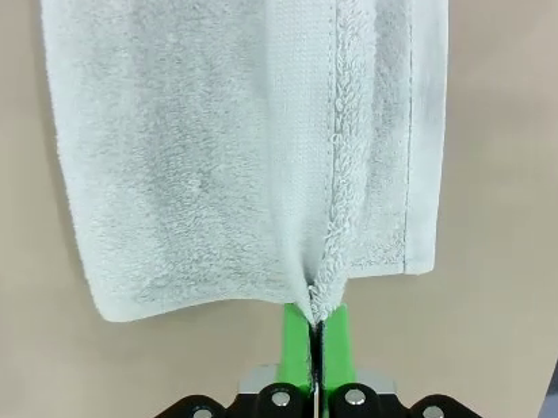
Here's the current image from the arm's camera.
Camera distance of point (31, 157), in inches? Digits only. 7.5
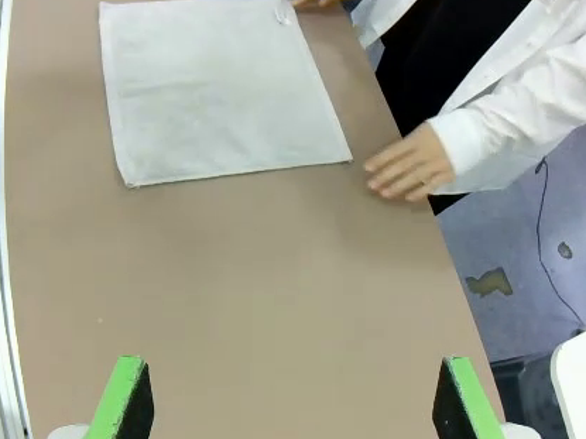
Camera distance of point (40, 424), in inches? Digits only. 19.3
